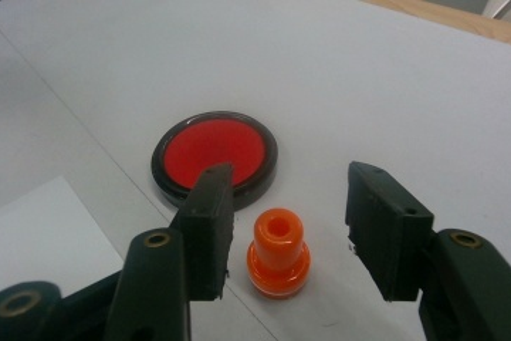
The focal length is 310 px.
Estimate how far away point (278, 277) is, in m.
0.120
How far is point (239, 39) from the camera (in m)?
0.284
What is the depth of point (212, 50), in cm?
27.1
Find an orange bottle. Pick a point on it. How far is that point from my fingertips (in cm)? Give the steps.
Where the fingertips would meet: pixel (287, 188), depth ≈ 11.2 cm
Orange bottle: pixel (277, 252), depth ≈ 10.9 cm
Forward = object depth − fingertip depth = 10.9 − 11.2 = -0.3 cm
Right of the fingertips ≈ -0.4 cm
Down from the fingertips ≈ 2.3 cm
Total distance = √(forward² + right² + down²) = √((-0.3)² + (-0.4)² + 2.3²) = 2.4 cm
